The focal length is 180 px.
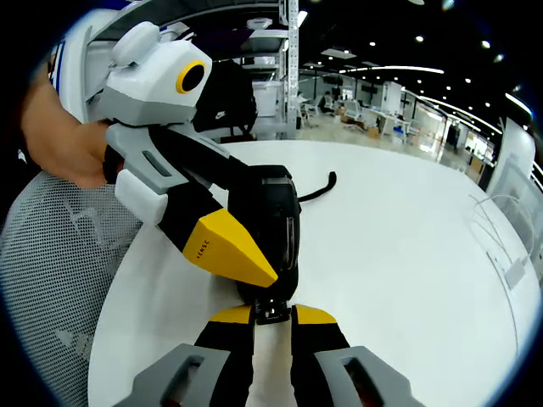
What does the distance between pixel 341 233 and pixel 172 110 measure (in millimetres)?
203

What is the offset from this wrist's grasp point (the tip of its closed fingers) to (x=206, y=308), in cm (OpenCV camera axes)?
(-6.0, 1.6, 0.2)

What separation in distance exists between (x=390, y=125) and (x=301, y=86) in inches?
108.83

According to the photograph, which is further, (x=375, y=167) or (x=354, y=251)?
(x=375, y=167)

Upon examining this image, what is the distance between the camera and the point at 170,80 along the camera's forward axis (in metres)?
0.073

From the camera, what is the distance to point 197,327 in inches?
4.45

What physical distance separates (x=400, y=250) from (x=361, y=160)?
26.6 cm

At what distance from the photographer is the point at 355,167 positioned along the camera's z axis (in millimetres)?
338

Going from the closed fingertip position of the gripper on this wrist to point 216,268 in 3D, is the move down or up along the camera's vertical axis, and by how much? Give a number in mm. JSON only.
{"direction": "up", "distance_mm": 34}

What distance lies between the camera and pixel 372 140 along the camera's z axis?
10.425 ft

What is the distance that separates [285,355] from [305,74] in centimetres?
594.4

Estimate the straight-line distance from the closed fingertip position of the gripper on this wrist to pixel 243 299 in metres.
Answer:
0.031

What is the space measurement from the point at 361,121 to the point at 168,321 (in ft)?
15.849

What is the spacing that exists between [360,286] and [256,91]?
1.131 meters

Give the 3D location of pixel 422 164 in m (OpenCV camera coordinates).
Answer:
(0.483, -0.166, 0.424)

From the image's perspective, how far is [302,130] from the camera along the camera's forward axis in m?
3.352

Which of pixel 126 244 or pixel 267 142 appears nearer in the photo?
pixel 126 244

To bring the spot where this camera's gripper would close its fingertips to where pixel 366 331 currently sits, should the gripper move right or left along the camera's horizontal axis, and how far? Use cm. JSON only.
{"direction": "right", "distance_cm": 7.0}

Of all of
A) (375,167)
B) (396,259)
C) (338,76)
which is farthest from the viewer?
(338,76)

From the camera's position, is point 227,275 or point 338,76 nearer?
point 227,275

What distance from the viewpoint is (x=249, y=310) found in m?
0.091

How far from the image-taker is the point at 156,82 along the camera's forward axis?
0.210 ft

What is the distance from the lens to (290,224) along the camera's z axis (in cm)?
10.4

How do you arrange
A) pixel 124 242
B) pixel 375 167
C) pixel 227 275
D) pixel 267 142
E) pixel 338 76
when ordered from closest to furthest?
pixel 227 275 < pixel 124 242 < pixel 375 167 < pixel 267 142 < pixel 338 76

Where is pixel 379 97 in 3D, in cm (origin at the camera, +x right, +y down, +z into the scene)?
(323.2, -361.0, 393.7)

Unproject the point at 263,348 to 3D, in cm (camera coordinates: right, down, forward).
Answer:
(-0.8, 9.7, 10.4)

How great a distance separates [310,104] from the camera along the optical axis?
4.282m
